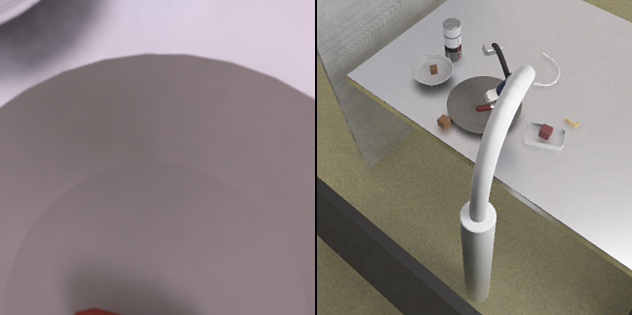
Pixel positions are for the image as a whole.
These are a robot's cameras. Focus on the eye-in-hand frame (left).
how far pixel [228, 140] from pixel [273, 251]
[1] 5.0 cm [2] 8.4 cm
[1] 5.0 cm
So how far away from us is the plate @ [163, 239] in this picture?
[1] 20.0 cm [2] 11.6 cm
[1] 20.0 cm
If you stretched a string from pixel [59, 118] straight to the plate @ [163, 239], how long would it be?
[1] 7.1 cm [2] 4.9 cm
[1] 7.1 cm
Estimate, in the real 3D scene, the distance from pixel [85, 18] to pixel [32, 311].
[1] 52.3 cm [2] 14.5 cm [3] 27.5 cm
[2] 14.5 cm
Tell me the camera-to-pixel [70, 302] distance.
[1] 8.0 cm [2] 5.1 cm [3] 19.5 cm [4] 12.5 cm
[3] 19.5 cm
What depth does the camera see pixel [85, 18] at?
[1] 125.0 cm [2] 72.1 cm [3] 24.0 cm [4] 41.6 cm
[3] 24.0 cm
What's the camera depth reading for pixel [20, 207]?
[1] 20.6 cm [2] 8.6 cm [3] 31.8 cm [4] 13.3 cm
[1] 20.6 cm
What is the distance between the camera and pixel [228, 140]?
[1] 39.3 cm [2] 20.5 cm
[2] 20.5 cm
